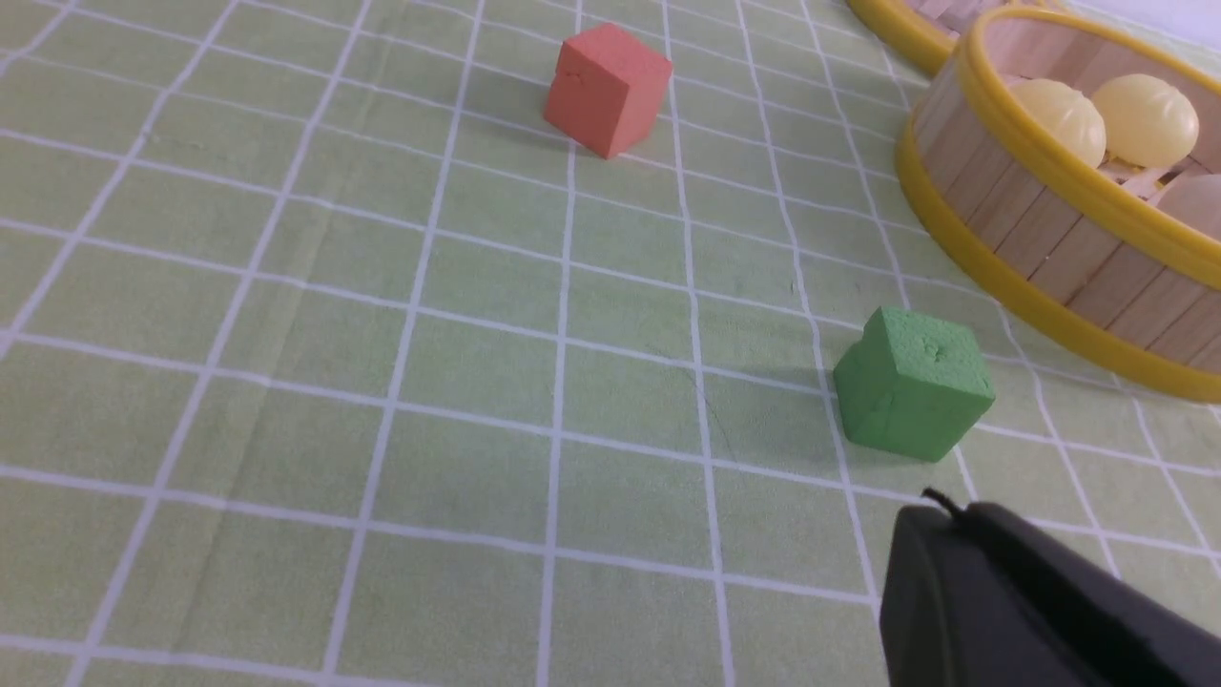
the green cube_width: 0.05 metres
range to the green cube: 0.27 metres
